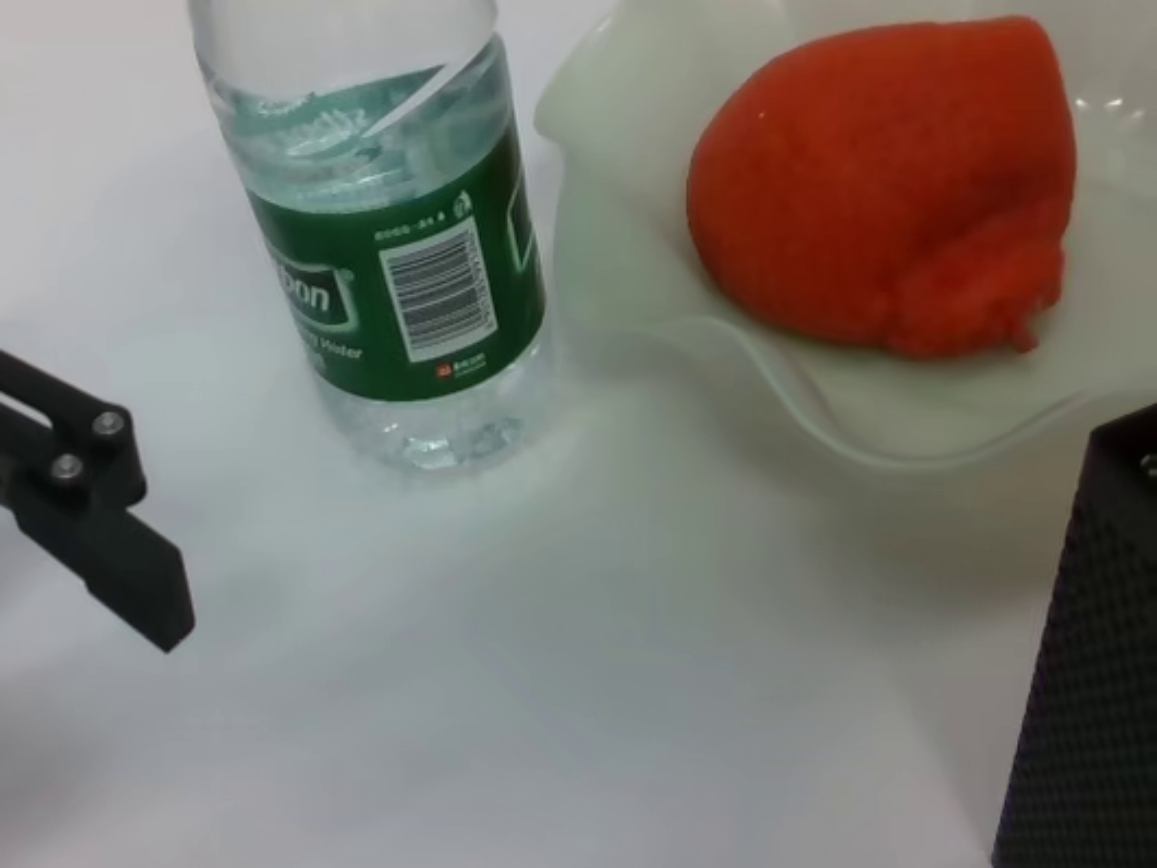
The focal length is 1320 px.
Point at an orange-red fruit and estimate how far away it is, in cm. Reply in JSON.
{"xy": [883, 182], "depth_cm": 28.9}
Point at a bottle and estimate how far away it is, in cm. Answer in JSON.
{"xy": [351, 57], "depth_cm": 24.2}
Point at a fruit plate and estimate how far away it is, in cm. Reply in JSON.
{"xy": [630, 101], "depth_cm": 33.2}
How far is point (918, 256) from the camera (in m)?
0.298
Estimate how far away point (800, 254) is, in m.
0.300
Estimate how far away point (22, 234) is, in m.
0.427
